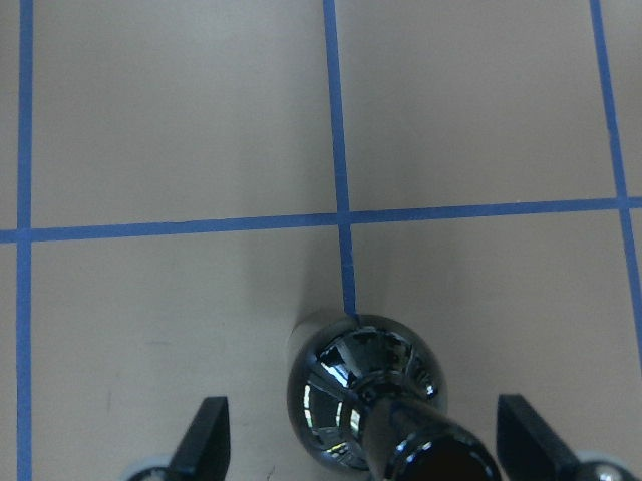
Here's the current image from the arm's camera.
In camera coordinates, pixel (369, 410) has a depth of 15.4 centimeters.
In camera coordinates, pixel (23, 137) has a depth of 35.3 centimeters.
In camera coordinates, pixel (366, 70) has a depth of 38.8 centimeters.
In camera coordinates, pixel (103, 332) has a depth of 34.4 centimeters.
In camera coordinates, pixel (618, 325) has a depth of 38.6 centimeters.
